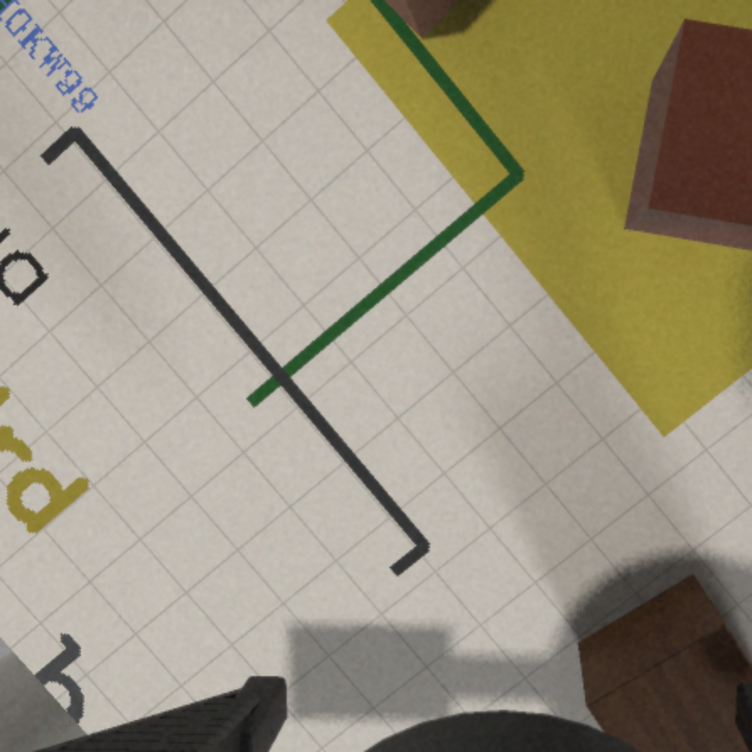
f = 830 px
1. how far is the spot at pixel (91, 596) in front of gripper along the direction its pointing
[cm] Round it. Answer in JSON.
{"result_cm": 4}
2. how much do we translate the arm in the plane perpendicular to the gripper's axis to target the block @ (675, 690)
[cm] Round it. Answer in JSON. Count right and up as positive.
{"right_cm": 3, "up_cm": 0}
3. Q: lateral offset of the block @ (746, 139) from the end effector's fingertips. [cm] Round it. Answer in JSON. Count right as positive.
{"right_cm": 4}
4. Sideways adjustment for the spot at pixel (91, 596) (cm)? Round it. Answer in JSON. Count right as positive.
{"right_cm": -10}
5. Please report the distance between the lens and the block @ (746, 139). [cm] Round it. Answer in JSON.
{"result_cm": 14}
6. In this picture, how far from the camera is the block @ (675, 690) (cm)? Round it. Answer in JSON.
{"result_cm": 16}
